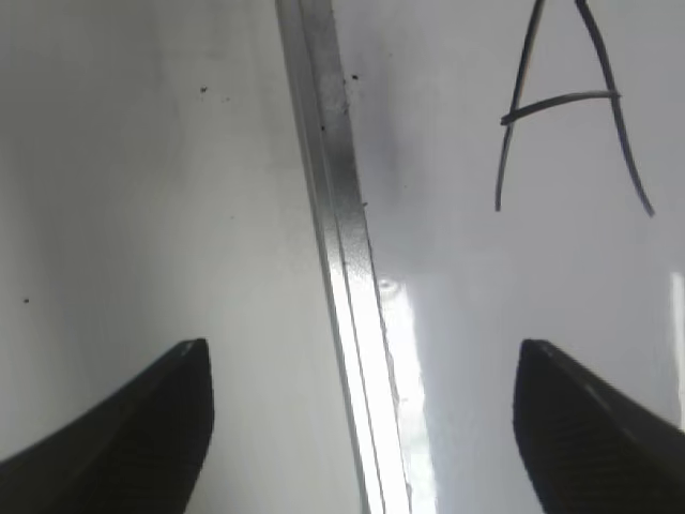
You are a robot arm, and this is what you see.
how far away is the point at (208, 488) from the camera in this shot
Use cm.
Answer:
20.6
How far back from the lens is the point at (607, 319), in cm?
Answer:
20.5
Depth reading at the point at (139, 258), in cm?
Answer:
19.0
